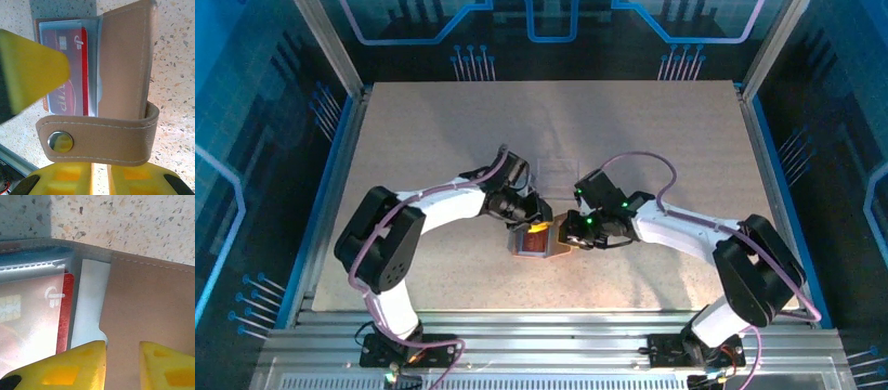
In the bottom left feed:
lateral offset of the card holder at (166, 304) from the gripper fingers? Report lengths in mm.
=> 21 millimeters to the right
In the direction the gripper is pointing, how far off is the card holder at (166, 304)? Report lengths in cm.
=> ~2.3 centimeters
